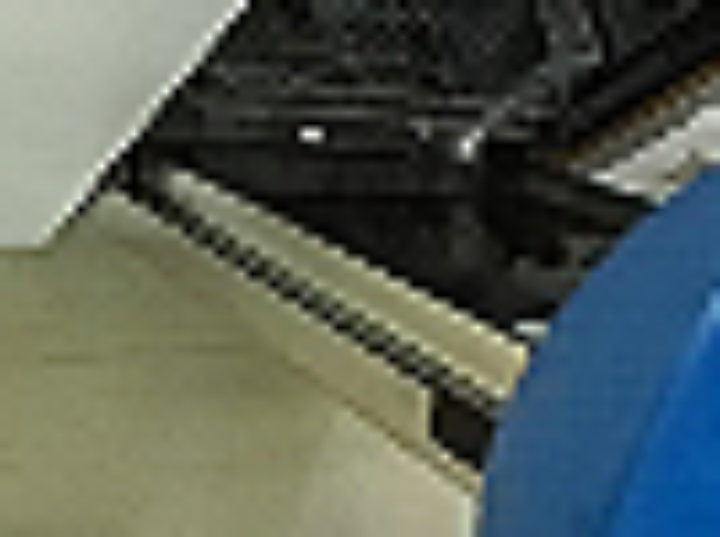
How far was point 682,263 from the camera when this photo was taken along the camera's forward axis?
0.12 metres

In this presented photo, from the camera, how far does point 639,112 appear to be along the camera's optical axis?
1.02 m

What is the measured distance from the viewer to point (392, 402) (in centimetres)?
50.1

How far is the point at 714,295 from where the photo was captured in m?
0.10

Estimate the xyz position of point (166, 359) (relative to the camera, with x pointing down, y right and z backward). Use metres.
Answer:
(0.097, -0.208, -1.036)

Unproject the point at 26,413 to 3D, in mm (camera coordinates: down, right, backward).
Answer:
(140, -321, -928)

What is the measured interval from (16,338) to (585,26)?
25.76 inches

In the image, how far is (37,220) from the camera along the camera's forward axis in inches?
32.68

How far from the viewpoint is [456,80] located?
1.07 meters

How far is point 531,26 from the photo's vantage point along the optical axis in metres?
0.99

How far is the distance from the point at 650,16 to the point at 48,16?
0.64 m

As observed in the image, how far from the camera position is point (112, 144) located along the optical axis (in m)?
0.74

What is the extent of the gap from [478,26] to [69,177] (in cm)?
48.5

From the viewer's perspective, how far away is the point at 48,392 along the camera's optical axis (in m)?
0.95

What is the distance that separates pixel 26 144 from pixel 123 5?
0.18m

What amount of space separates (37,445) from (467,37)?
24.11 inches

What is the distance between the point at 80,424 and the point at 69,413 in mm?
15

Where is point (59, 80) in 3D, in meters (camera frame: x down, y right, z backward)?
(-0.124, -0.199, -0.631)
